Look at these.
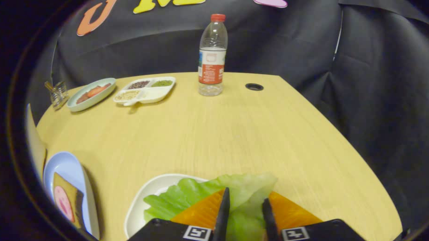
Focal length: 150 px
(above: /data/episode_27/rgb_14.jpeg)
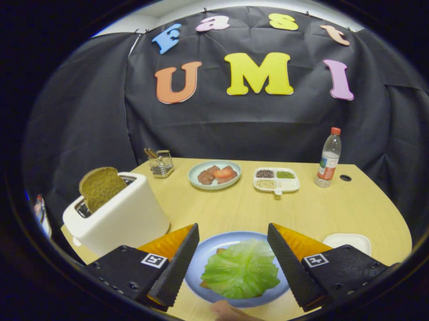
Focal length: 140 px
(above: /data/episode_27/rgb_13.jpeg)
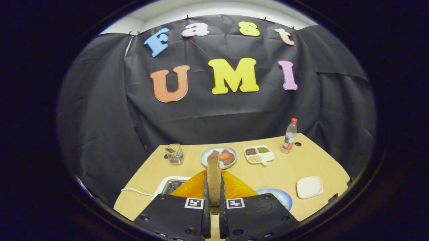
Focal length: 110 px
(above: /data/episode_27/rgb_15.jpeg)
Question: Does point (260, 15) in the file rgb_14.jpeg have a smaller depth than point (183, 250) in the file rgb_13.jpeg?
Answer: no

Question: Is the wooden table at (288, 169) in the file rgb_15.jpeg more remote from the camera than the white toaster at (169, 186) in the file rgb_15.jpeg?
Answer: yes

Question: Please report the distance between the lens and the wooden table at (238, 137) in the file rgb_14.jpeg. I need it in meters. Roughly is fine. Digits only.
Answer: 0.26

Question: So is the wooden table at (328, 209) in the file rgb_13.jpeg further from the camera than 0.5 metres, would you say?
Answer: no

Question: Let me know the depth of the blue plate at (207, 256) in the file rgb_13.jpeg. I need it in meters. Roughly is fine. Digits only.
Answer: 0.23

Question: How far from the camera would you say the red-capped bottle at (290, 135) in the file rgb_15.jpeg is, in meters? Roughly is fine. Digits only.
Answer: 0.50

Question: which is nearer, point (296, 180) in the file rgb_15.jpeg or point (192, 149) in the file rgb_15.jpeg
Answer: point (296, 180) in the file rgb_15.jpeg

